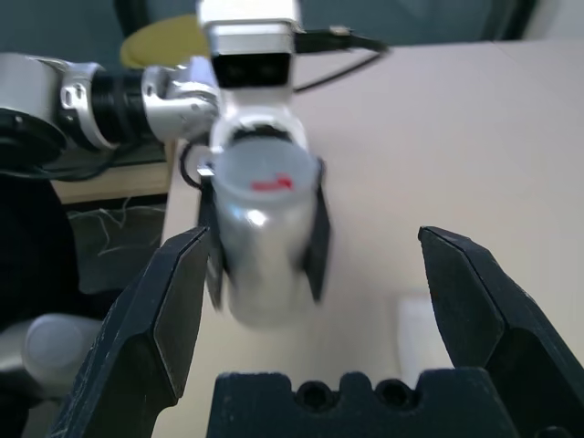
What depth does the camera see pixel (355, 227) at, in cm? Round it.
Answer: About 38 cm
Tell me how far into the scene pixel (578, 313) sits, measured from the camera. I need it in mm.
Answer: About 307 mm
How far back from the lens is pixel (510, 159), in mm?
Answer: About 466 mm
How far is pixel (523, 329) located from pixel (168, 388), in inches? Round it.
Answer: About 3 in
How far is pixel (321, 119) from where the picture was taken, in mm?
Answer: About 543 mm
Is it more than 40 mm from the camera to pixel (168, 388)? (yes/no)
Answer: Yes
